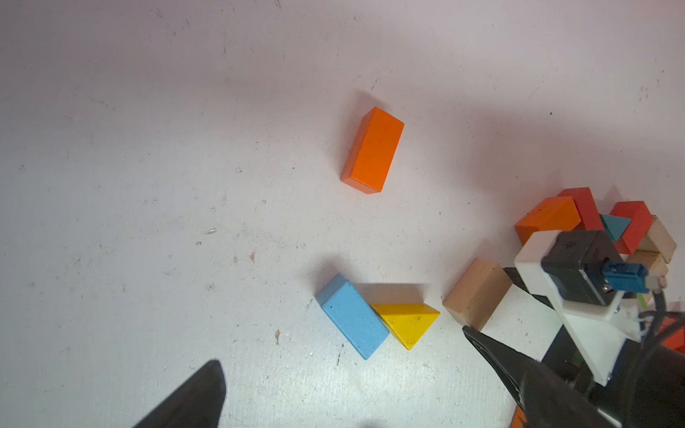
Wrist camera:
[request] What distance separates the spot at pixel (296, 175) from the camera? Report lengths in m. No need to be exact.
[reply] 0.25 m
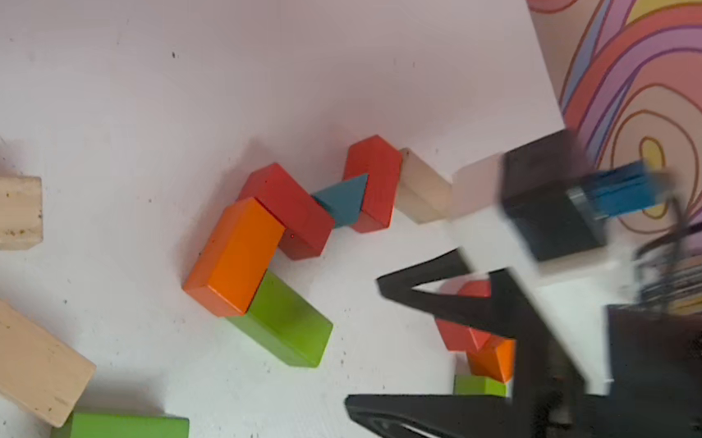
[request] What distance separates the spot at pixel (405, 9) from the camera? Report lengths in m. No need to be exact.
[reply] 0.50 m
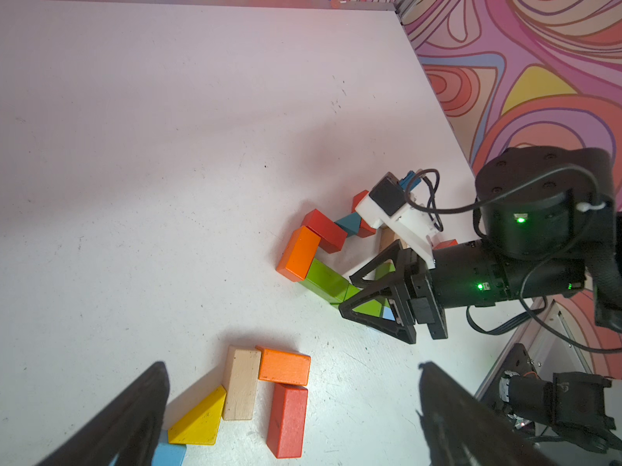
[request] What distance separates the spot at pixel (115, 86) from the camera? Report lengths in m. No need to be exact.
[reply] 0.28 m
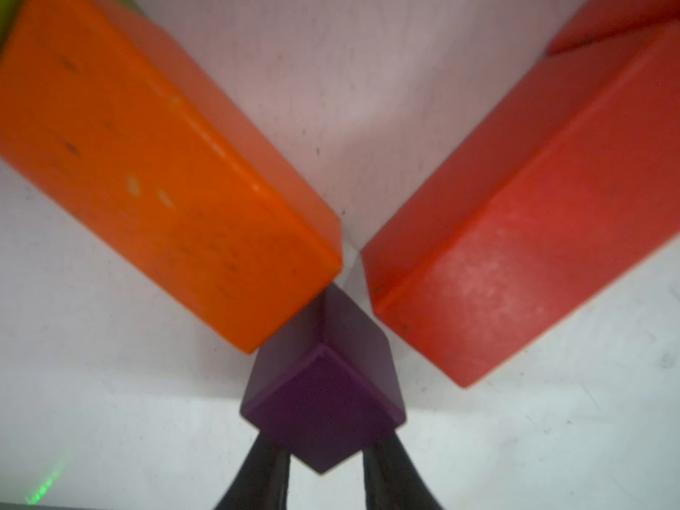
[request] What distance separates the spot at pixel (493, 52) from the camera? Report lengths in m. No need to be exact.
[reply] 0.07 m
